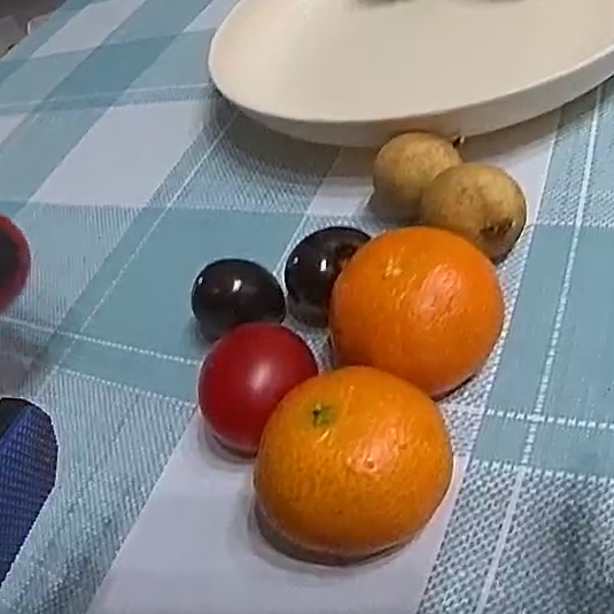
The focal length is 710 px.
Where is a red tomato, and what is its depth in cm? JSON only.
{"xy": [257, 364], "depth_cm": 15.8}
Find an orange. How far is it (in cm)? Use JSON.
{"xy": [352, 467], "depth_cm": 12.4}
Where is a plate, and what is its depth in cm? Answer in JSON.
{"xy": [334, 53], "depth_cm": 30.6}
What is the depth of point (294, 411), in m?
0.136
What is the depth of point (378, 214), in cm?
22.2
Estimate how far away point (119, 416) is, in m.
0.192
